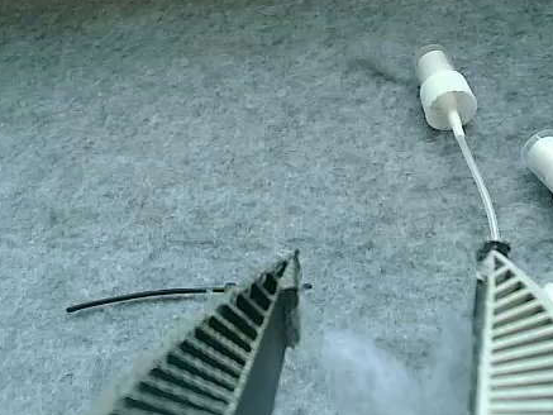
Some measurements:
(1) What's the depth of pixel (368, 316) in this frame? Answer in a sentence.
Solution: Pixel (368, 316) lies at roughly 0.216 m from the camera.
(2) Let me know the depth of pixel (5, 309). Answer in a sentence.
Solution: Pixel (5, 309) lies at roughly 0.271 m from the camera.
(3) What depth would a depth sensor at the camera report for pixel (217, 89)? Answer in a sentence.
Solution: The camera sees pixel (217, 89) at a depth of 0.321 m.
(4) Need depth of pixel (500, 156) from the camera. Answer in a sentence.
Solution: The distance from the camera to pixel (500, 156) is 0.239 m.
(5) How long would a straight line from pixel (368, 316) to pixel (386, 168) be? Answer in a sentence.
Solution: The real-world distance between pixel (368, 316) and pixel (386, 168) is approximately 0.071 m.
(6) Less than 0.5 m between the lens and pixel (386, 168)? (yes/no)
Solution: yes
